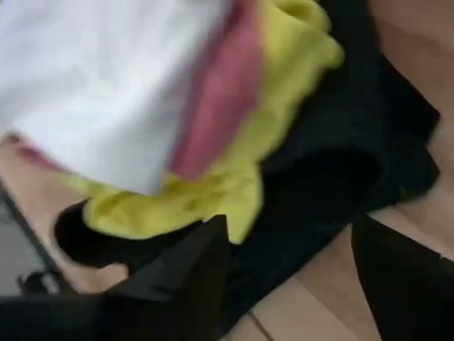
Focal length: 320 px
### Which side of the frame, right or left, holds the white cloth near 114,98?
Left.

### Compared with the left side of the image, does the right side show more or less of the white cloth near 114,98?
Less.

